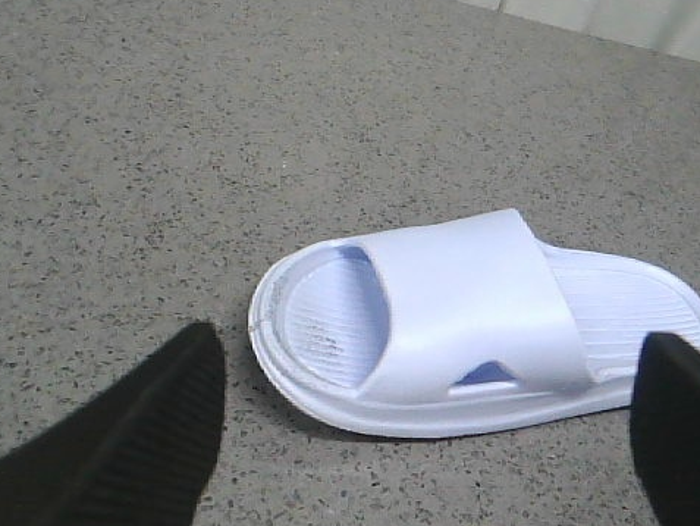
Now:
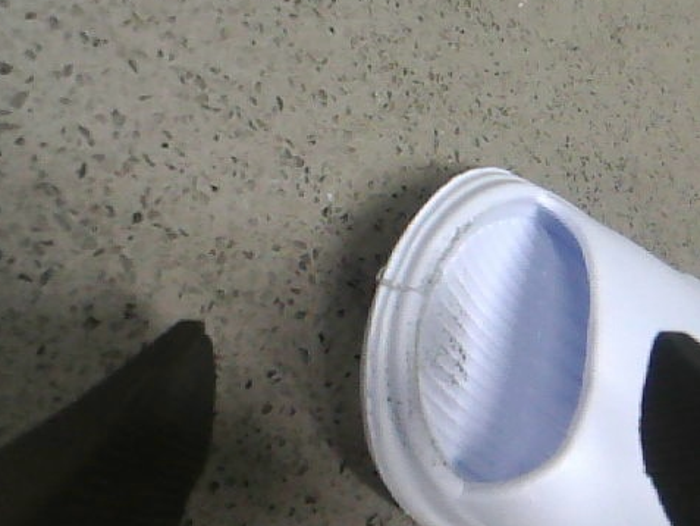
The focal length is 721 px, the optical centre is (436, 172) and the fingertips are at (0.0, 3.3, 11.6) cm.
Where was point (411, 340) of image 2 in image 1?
[275, 341]
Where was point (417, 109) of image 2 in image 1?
[247, 254]
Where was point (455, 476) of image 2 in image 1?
[350, 389]
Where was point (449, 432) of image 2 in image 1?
[343, 377]
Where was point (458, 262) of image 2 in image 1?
[296, 300]
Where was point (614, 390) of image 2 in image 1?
[405, 302]
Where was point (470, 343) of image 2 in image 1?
[334, 334]
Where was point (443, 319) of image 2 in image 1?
[303, 330]
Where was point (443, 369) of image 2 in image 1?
[319, 351]
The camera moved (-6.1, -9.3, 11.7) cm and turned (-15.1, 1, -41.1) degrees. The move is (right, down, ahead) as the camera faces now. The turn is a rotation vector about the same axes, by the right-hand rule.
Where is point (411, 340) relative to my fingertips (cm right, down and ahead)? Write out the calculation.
Same point in image 1: (275, 341)
Lens distortion: small
Without the rotation = (275, 341) rotated by (15.1, -1, 41.1) degrees = (257, 13)
Parallax in y = 13 - 340 = -327 px
Pixels from centre = 13 - 172 = -159 px
Depth = (focal length * move down - pixels from centre * move ahead) / parallax = (721 * (-9.3) - (-159) * 11.7) / (-327) = (-6705.3 - (-1860.3)) / (-327) = -4845 / (-327) = 14.8 cm
Right of the camera = (x - centre x) * depth / focal length = (411 - 436) * 14.8 / 721 = -0.5 cm
Down from the camera = (y - centre y) * depth / focal length = (340 - 172) * 14.8 / 721 = 3.4 cm
From the fingertips = (right, down, depth) - fingertips = (-0.5, 3.4, 14.8) - (0.0, 3.3, 11.6) = (-0.5, 0.1, 3.2) cm
Is that point where the fingertips would close? no
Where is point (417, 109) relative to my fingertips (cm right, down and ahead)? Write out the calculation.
Same point in image 1: (247, 254)
Lens distortion: small
Without the rotation = (247, 254) rotated by (15.1, -1, 41.1) degrees = (288, -76)
Parallax in y = -76 - 109 = -185 px
Pixels from centre = -76 - 172 = -248 px
Depth = (focal length * move down - pixels from centre * move ahead) / parallax = (721 * (-9.3) - (-248) * 11.7) / (-185) = (-6705.3 - (-2901.6)) / (-185) = -3803.7 / (-185) = 20.6 cm
Right of the camera = (x - centre x) * depth / focal length = (417 - 436) * 20.6 / 721 = -0.5 cm
Down from the camera = (y - centre y) * depth / focal length = (109 - 172) * 20.6 / 721 = -1.8 cm
From the fingertips = (right, down, depth) - fingertips = (-0.5, -1.8, 20.6) - (0.0, 3.3, 11.6) = (-0.5, -5.1, 9.0) cm
Is that point where the fingertips would close? no
